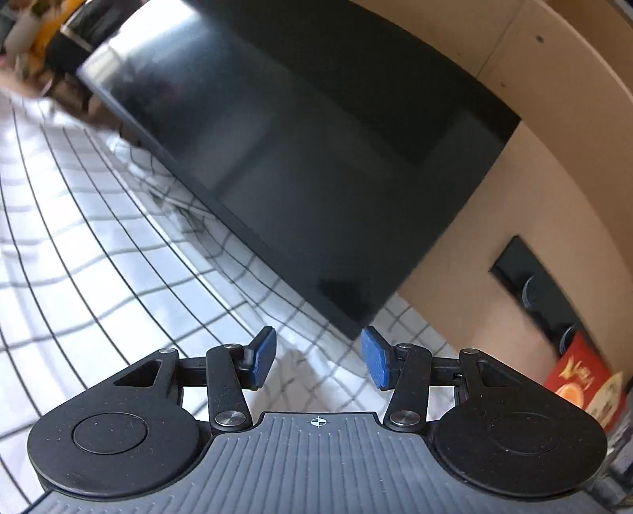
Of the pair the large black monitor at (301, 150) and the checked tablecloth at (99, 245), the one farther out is the large black monitor.
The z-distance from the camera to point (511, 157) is 439 millimetres.
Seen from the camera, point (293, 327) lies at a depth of 405 millimetres.
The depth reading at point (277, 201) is 343 millimetres.
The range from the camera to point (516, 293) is 439 millimetres.
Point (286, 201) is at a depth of 343 millimetres.
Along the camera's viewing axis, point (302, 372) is 325 millimetres out.
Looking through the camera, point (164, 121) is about 355 millimetres away.
